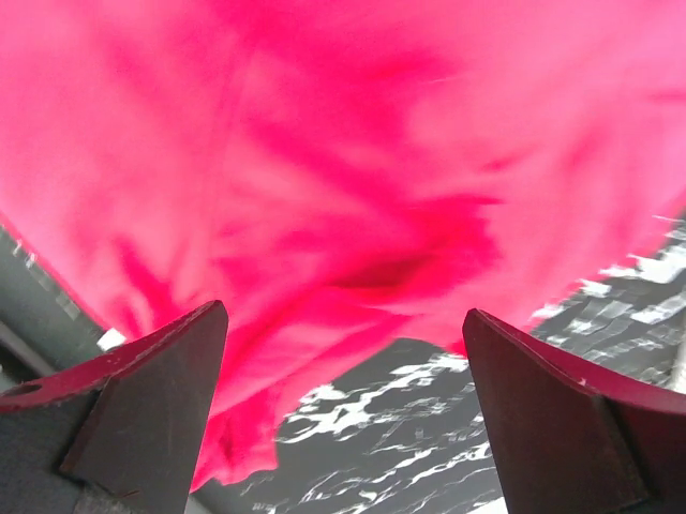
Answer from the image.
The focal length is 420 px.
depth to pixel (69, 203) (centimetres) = 16
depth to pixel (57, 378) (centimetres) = 8
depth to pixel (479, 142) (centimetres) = 20
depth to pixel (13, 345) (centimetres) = 19
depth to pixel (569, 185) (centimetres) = 22
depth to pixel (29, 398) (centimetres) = 7
